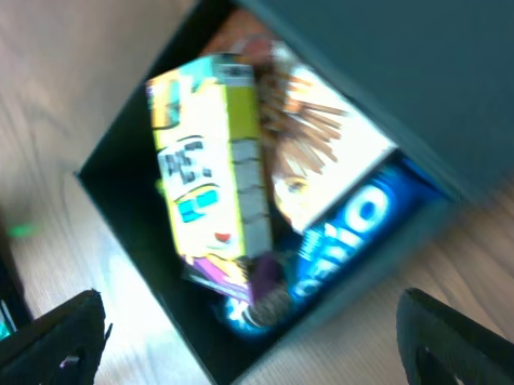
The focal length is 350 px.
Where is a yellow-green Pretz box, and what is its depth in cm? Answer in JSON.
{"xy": [201, 96], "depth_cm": 20.6}
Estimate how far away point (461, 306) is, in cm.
22.3
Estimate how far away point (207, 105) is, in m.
0.204
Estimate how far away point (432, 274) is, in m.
0.231
